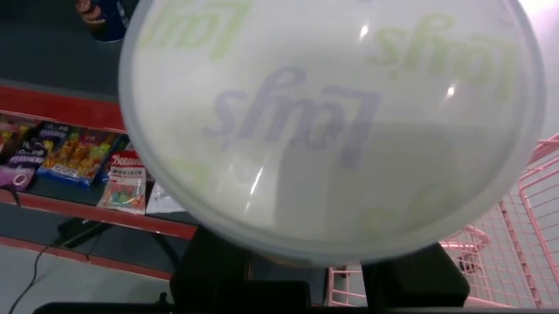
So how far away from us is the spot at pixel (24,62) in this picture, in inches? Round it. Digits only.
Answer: 17
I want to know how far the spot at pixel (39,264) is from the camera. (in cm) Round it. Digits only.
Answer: 114
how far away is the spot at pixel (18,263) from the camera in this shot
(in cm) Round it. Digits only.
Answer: 114
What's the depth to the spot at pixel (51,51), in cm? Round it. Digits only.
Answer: 44
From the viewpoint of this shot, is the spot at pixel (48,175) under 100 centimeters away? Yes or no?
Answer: yes
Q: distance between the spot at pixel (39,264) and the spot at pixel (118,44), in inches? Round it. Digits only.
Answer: 45
